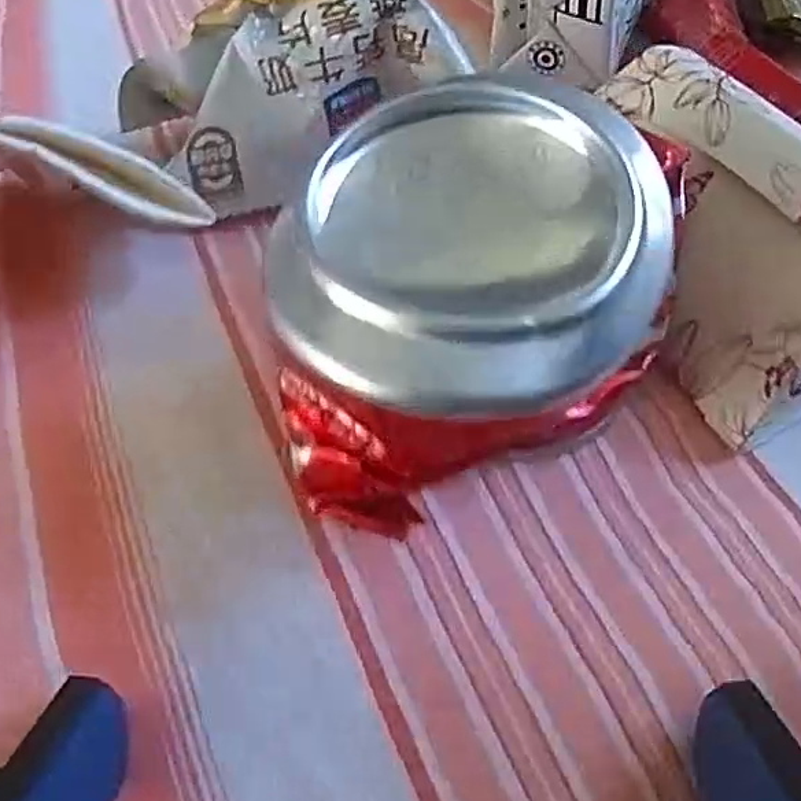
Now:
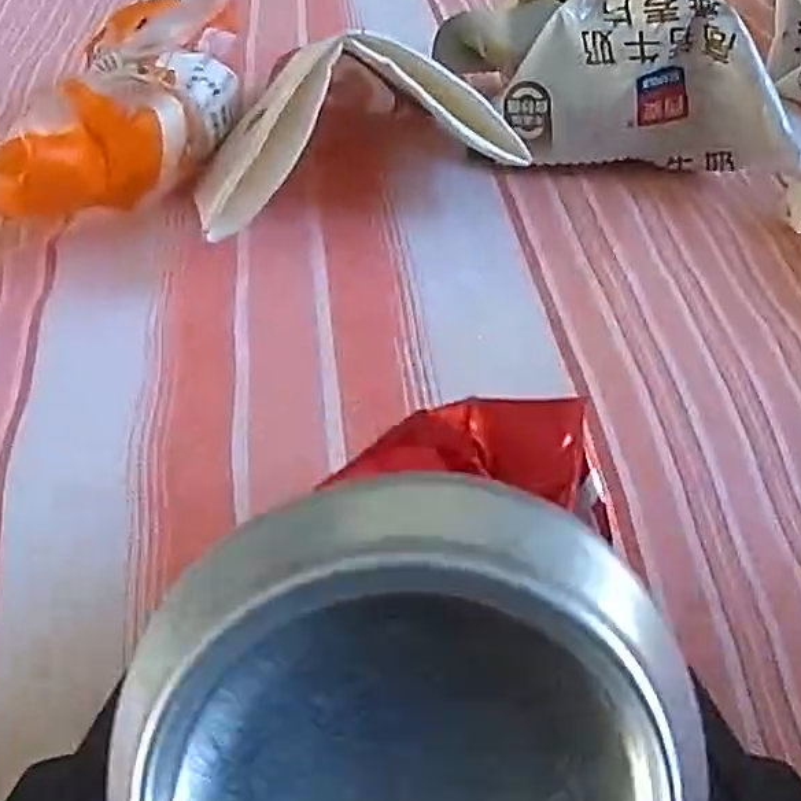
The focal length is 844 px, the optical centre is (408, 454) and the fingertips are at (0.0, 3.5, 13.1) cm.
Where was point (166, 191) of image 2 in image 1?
out of view
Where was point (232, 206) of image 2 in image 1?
out of view
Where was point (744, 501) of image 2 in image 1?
[487, 560]
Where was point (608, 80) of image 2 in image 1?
[292, 108]
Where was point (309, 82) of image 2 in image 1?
out of view
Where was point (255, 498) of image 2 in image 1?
out of view
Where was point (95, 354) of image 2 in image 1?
out of view
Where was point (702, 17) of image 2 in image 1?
[389, 18]
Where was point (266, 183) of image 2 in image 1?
out of view
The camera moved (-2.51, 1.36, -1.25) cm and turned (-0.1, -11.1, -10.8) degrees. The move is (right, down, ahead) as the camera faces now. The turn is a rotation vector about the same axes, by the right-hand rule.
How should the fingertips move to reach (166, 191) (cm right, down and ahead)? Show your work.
In image 1: out of view, so can't triangulate
Depth ≈ 18.4 cm
Right of the camera ≈ -5.6 cm
Down from the camera ≈ -6.1 cm
Offset = (right, down, depth) - fingertips = (-5.6, -6.1, 18.4) - (0.0, 3.5, 13.1) = (-5.6, -9.6, 5.3) cm
Is that point where the fingertips would close? no
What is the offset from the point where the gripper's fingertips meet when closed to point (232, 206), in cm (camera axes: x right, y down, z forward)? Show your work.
In image 1: out of view, so can't triangulate
Depth ≈ 16.3 cm
Right of the camera ≈ -3.6 cm
Down from the camera ≈ -5.0 cm
Offset = (right, down, depth) - fingertips = (-3.6, -5.0, 16.3) - (0.0, 3.5, 13.1) = (-3.6, -8.5, 3.2) cm
Is that point where the fingertips would close? no
